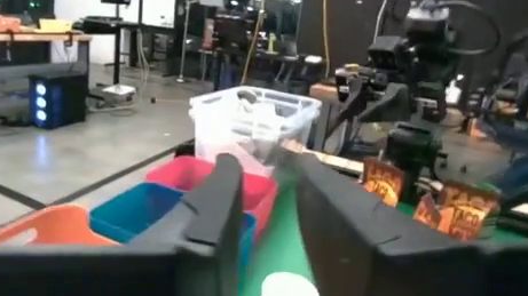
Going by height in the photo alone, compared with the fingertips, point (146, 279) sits lower.
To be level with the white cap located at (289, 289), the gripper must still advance 13.4 cm.
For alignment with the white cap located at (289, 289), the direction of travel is right.
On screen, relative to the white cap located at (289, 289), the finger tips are higher.
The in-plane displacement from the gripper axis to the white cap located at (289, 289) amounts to 3.5 cm to the right and 18.5 cm down.
